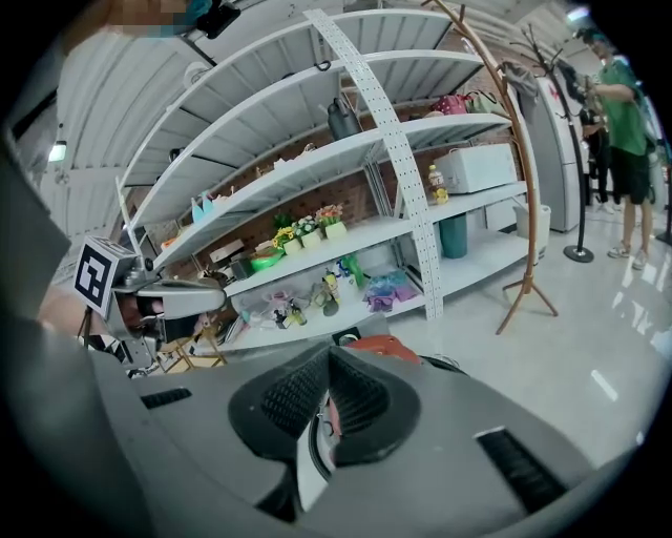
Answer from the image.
Out of the vacuum at 379,344 and the surface at 269,223, the one further from the camera is the surface at 269,223.
Relative to the camera, the surface at 447,288 sits at a depth of 790 millimeters.
The estimated distance from the surface at 465,208 to the vacuum at 379,344 is 772 millimeters.
The front-to-back separation from the surface at 363,152 back to the surface at 322,122 is 186 millimeters.
Of the surface at 332,242 and the surface at 408,129, the one nearer the lens is the surface at 408,129.
In this image, the depth of the surface at 465,208 is roughly 626 millimeters.
Measured point to point, the surface at 447,288 and the surface at 408,129 are 828 millimeters apart.
